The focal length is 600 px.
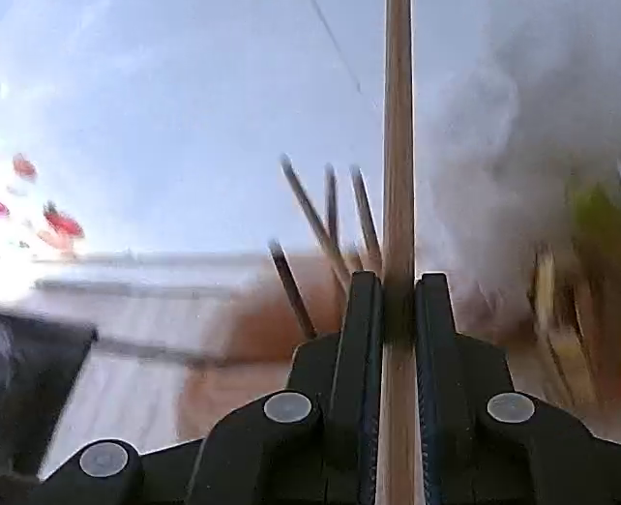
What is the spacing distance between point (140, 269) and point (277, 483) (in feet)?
2.299

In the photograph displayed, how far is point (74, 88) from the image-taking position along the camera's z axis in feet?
1.628

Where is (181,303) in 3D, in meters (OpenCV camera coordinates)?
(-0.152, 0.063, 0.696)

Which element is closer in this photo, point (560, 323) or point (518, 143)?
point (560, 323)

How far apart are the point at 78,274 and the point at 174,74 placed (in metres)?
0.467

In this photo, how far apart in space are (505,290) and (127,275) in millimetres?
490

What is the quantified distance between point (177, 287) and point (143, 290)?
5.6cm

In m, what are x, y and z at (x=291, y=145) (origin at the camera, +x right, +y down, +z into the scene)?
(-0.015, -0.085, 0.473)

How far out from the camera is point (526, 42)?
0.330 m

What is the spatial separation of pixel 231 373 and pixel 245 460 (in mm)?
263

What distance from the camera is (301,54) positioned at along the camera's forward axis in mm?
391

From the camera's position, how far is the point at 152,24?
1.331 ft

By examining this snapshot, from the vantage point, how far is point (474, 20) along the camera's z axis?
0.328 meters

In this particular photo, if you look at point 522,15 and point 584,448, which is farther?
point 522,15

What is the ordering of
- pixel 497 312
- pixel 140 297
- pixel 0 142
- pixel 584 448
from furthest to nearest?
pixel 140 297 > pixel 0 142 > pixel 497 312 > pixel 584 448

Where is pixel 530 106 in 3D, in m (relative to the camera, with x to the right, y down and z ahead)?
(0.147, -0.095, 0.372)

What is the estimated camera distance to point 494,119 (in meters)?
0.349

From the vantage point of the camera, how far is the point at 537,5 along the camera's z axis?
12.04 inches

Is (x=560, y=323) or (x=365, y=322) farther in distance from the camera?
(x=560, y=323)

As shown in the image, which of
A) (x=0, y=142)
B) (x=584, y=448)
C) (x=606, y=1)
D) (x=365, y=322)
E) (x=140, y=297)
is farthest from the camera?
(x=140, y=297)

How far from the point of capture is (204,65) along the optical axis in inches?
16.81

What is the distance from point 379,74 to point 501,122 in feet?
0.300

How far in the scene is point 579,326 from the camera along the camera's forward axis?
1.122 feet
